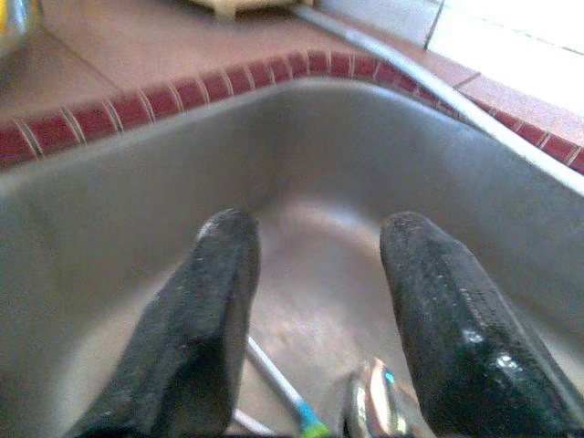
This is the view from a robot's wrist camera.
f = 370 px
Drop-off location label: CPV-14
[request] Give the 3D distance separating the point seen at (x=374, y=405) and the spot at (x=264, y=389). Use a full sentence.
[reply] From the point seen at (x=374, y=405) to the spot at (x=264, y=389) it is 77 millimeters.
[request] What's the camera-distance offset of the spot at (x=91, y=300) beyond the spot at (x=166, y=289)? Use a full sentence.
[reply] Depth-wise, the spot at (x=91, y=300) exceeds the spot at (x=166, y=289) by 171 millimeters.
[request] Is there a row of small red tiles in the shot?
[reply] Yes, a row of small dark red tiles is visible.
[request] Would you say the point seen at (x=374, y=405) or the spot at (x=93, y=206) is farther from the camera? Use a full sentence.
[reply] Looking at the point seen at (x=374, y=405) and the spot at (x=93, y=206), the one further back is the point seen at (x=374, y=405).
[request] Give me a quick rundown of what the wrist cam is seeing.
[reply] The camera is looking down into a grey metal sink basin with two dark gripper fingers in the foreground. A shiny metal item and some thin pale sticks, one with a blue and green end, lie in the bottom. Dark red tiles edge the basin, with a pinkish-brown tiled surface beyond.
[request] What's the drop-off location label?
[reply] The drop-off location label is CPV-14.
